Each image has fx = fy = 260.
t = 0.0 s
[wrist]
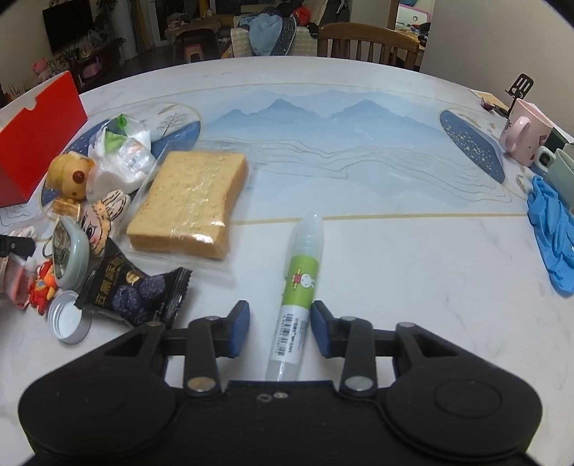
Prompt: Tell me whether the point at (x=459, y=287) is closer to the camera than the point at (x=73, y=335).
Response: no

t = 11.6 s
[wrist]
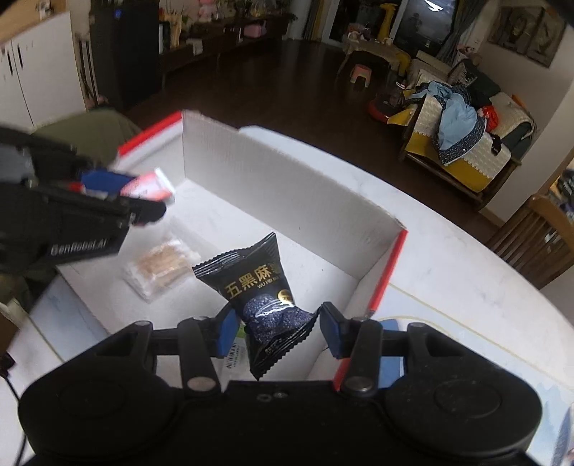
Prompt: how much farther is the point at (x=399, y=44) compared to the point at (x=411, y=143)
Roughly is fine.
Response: 1.45 m

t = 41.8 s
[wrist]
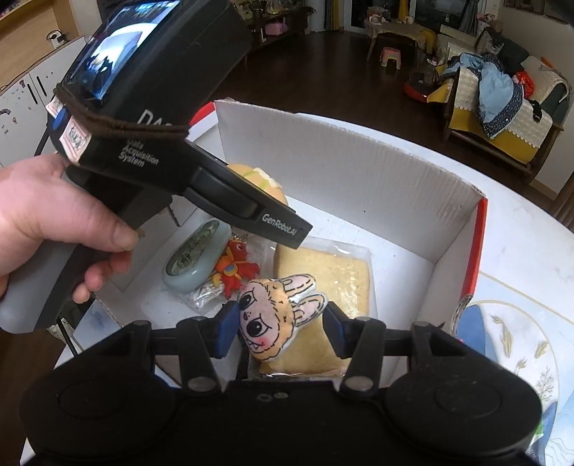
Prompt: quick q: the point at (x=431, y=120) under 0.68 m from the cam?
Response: no

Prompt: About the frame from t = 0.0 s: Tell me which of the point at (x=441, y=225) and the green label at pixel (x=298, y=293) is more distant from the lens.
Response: the point at (x=441, y=225)

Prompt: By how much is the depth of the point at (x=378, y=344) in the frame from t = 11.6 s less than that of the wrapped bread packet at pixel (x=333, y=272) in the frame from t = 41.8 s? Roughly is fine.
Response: 0.11 m

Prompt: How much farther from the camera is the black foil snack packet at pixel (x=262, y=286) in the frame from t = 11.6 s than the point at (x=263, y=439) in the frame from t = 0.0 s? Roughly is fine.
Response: 0.09 m

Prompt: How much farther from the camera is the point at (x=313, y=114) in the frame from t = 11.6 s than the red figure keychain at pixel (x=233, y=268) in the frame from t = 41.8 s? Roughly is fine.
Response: 1.61 m

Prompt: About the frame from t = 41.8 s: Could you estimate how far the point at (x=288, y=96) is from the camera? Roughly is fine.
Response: 1.76 m

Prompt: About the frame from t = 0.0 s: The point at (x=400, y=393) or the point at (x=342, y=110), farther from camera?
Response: the point at (x=342, y=110)

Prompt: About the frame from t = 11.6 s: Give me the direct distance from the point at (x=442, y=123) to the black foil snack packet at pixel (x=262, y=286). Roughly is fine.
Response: 1.59 m

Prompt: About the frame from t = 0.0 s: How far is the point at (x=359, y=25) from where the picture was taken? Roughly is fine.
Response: 0.73 m

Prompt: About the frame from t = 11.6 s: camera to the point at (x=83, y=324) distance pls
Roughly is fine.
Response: 0.21 m

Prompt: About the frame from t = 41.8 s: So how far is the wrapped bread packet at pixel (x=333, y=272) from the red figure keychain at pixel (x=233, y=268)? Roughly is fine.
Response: 0.08 m

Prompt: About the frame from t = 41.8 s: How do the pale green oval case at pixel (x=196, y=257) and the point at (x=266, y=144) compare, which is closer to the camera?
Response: the pale green oval case at pixel (x=196, y=257)

